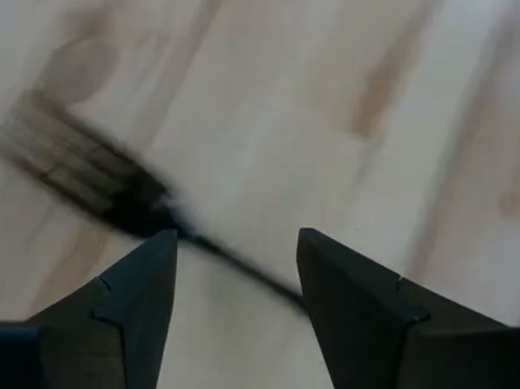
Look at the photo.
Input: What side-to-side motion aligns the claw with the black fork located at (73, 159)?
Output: Roughly 5 cm to the left.
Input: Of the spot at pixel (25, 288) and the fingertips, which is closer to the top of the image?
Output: The fingertips are nearer the top of the image than the spot at pixel (25, 288).
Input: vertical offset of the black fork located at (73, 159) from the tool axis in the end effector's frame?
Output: The gripper should go 2 cm up.
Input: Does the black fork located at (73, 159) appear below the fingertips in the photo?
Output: No.
